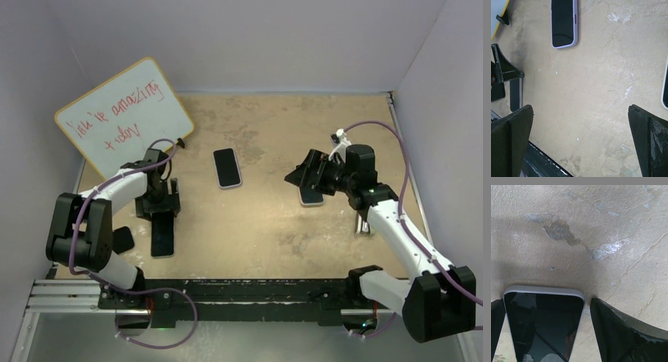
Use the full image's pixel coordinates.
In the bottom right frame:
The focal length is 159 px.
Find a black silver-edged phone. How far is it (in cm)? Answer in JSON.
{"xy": [543, 326], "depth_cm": 15.9}
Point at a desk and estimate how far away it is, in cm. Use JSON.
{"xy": [509, 233], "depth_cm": 11.1}
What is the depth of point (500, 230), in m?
0.109
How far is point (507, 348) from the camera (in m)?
0.208
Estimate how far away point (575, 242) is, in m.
0.114
